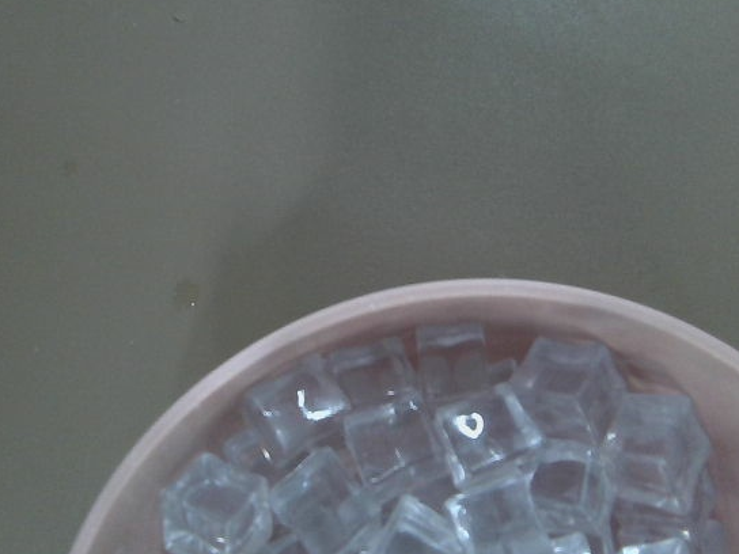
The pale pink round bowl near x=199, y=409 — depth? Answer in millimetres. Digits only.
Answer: 151
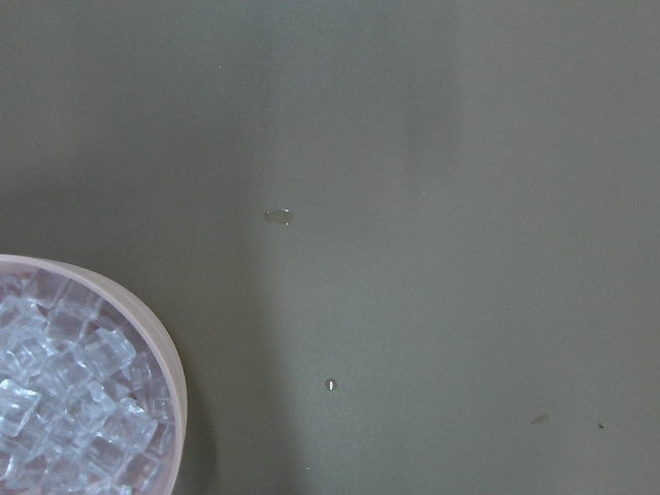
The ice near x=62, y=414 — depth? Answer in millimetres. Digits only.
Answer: 306
